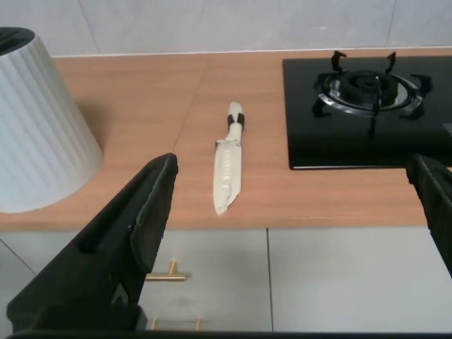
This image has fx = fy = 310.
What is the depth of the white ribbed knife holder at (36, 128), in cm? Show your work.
Actual size: about 22.3 cm
Endpoints: (36, 36), (36, 208)
Apparent size = 208 - 36 = 172 px
Distance from the camera = focal length * actual size / apparent size = 310 * 22.3 / 172 = 40.2 cm
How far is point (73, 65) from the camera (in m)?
0.796
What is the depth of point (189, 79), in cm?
71.7
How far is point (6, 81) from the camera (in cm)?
33.6
